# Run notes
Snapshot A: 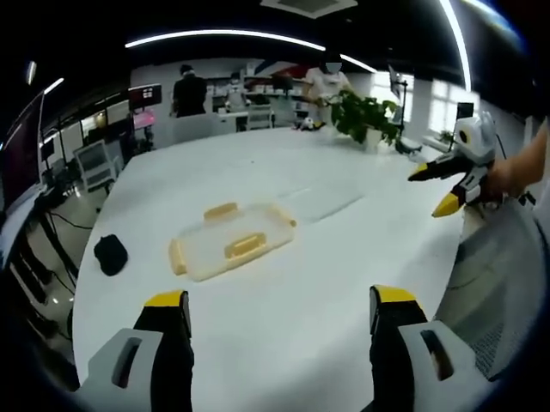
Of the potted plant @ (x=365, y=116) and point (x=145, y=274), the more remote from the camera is the potted plant @ (x=365, y=116).
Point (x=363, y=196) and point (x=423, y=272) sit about 23.3cm from each other.
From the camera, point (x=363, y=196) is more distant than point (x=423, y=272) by 19.3cm.
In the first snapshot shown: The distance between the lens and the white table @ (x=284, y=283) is 21.1cm.
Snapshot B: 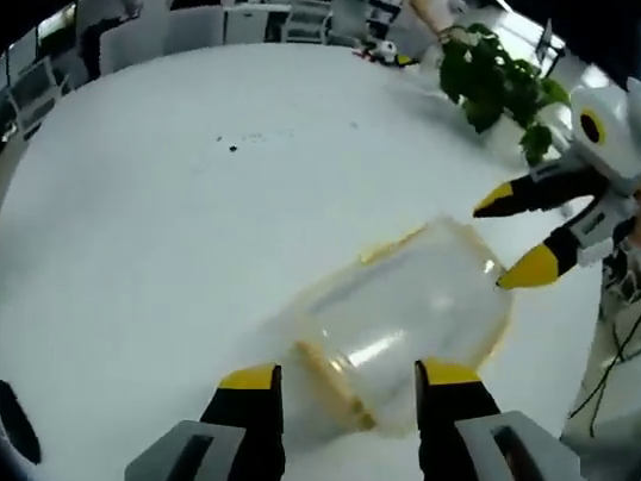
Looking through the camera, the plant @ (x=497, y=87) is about 35.6cm away.
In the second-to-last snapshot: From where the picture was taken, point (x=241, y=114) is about 264.1cm away.
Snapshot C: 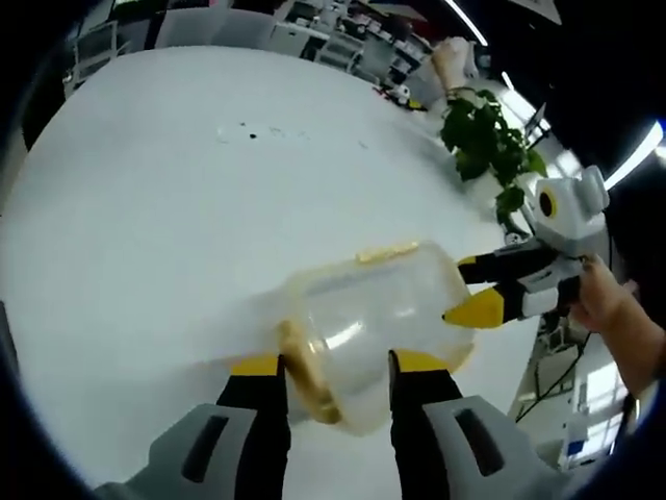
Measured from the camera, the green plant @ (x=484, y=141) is 40.7cm away.
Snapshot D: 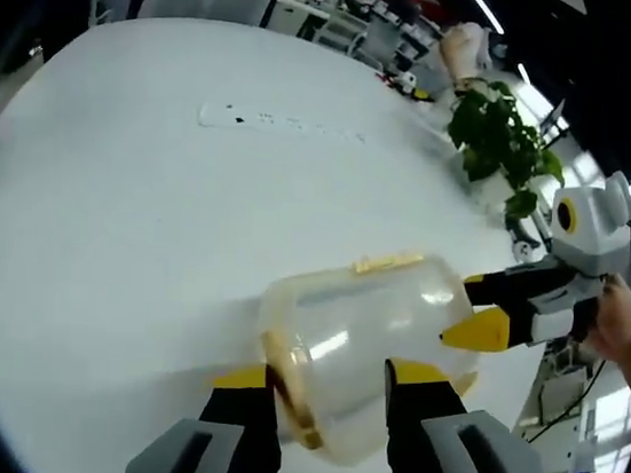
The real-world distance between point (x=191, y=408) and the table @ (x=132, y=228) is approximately 14.1cm.
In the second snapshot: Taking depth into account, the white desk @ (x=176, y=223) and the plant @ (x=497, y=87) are 60.2cm apart.
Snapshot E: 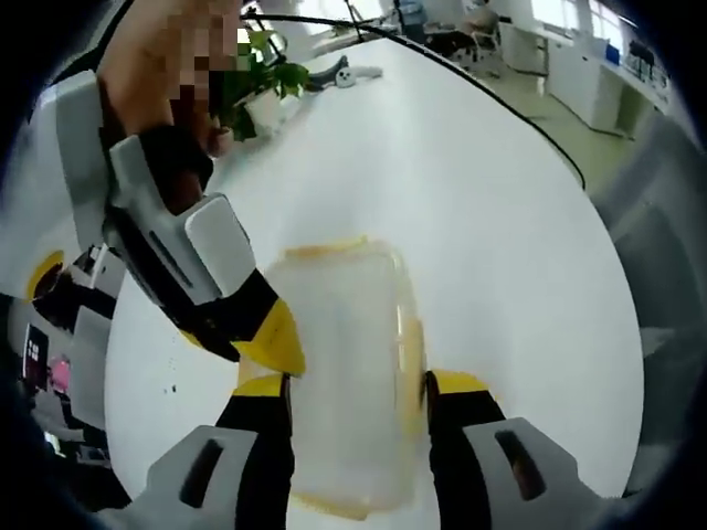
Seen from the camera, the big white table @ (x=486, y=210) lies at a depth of 21.4cm.
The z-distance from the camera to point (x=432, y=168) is 26.4cm.
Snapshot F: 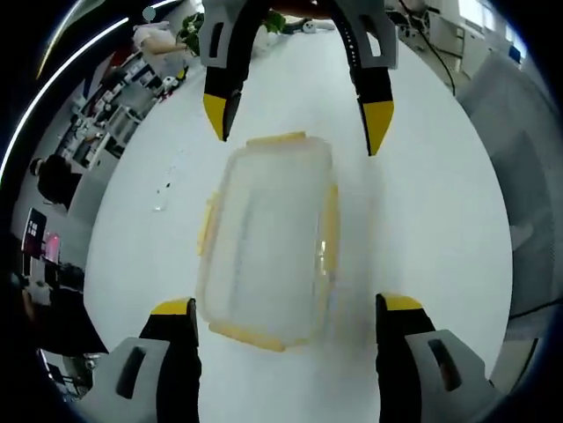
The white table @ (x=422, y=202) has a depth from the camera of 17.4cm.
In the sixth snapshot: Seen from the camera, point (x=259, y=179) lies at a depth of 25.2cm.
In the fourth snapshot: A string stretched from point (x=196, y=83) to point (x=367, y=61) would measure 168.8cm.
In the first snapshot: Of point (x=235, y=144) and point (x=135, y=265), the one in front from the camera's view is point (x=135, y=265).
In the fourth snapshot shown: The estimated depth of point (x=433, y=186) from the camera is 43.3cm.
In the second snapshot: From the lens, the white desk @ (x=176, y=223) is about 22.7cm away.
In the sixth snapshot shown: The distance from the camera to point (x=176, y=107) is 51.5cm.
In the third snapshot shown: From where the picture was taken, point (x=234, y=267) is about 17.5cm away.
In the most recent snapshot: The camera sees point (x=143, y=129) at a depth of 58.6cm.
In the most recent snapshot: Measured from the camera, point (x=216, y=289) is 21.0cm away.
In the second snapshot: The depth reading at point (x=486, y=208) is 19.8cm.
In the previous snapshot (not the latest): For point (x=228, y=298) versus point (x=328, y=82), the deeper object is point (x=328, y=82).
